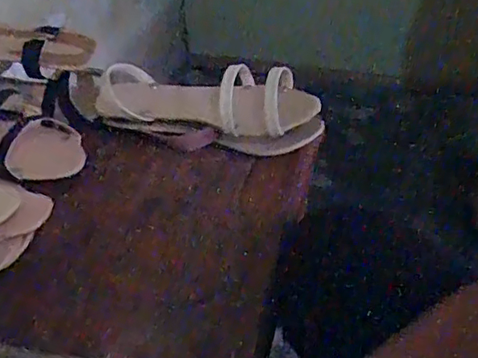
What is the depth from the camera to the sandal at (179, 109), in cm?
56.2
